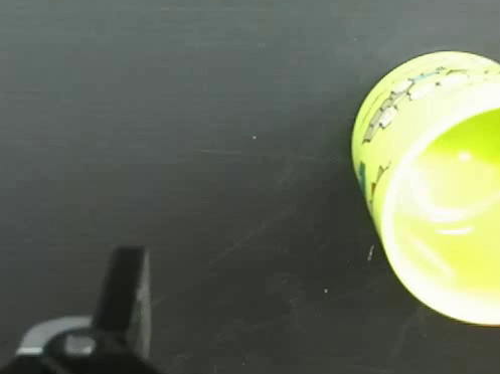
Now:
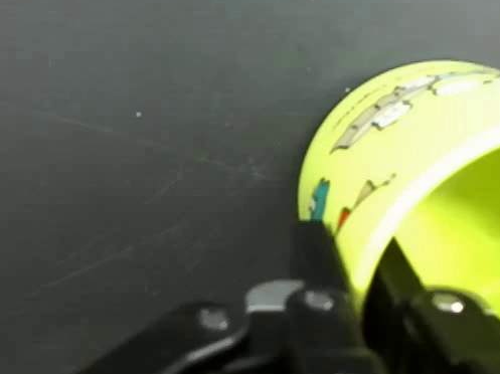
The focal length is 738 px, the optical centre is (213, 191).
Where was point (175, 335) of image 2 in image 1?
on the gripper
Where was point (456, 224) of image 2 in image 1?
[480, 167]
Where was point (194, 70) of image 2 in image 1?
[287, 102]
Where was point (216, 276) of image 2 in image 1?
[326, 232]
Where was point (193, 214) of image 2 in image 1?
[303, 194]
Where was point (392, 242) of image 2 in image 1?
moved
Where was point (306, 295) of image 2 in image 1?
on the gripper
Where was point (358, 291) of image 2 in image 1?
moved
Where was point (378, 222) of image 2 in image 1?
moved
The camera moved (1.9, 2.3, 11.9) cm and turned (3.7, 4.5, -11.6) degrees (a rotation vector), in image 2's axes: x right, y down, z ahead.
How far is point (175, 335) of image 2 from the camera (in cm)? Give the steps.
In image 1: it moves with the camera, so can't triangulate
Estimated depth: about 11.5 cm
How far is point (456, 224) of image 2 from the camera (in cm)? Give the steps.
In image 1: (480, 167)
Lens distortion: small
With the camera's turn undone = (480, 167) rotated by (-3.7, -4.5, 11.6) degrees = (412, 262)
Disparity in x = 412 - 456 = -44 px
Pixels from centre = 412 - 213 = 199 px
Depth = (focal length * move right - pixels from centre * move ahead) / disparity = (738 * 1.9 - 199 * 11.9) / (-44) = (1402.2 - 2368.1) / (-44) = -965.9 / (-44) = 22.0 cm
